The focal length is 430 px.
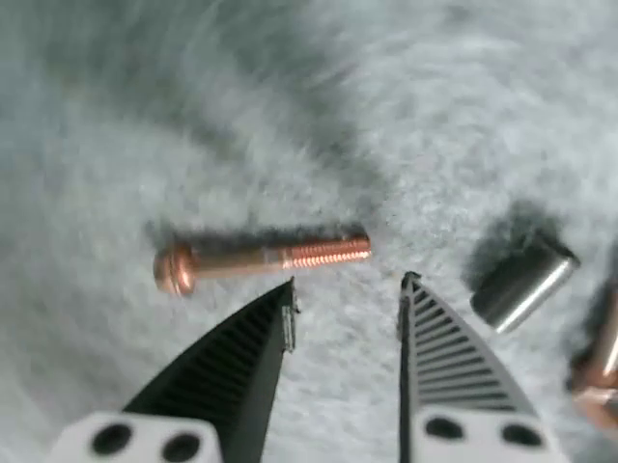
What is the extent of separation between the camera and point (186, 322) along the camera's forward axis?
176mm

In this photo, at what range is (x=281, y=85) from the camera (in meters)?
0.126

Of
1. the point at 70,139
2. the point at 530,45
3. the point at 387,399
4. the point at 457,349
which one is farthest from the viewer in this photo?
the point at 387,399

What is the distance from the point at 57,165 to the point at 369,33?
0.108 meters

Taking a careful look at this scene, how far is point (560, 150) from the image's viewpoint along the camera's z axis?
0.429 ft

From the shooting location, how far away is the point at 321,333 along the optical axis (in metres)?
0.174

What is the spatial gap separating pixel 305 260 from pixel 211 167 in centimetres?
4.5

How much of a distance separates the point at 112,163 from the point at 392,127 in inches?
3.56

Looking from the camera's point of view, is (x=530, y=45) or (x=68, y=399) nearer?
(x=530, y=45)

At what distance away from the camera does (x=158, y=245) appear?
158 millimetres

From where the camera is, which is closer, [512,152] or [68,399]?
[512,152]

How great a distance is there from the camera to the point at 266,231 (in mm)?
151

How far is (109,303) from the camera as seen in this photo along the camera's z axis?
17.3 cm

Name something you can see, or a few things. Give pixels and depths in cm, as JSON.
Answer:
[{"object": "copper bolt", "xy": [262, 259], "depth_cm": 15.4}, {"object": "lone black sleeve", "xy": [524, 284], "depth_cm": 14.0}]

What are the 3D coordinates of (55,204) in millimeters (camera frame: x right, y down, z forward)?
(-88, -9, 152)

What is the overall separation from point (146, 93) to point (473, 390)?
11.7cm

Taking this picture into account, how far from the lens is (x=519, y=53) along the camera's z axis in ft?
0.389

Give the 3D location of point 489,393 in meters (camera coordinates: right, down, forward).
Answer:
(0.033, 0.030, 0.081)
